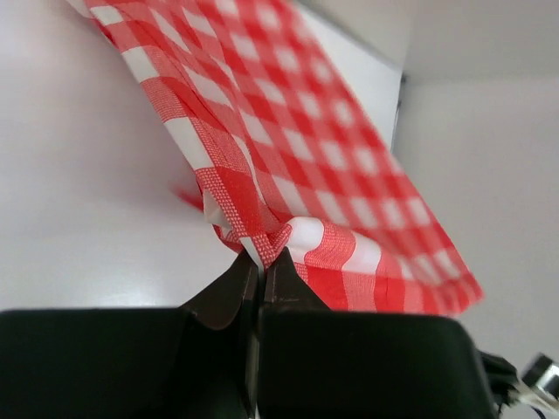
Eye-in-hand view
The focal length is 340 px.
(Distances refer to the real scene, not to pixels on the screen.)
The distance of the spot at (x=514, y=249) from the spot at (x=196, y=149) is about 76 centimetres.
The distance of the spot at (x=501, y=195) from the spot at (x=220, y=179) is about 75 centimetres.
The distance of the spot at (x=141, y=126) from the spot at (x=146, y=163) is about 4 centimetres.
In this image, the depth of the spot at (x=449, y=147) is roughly 77 centimetres.
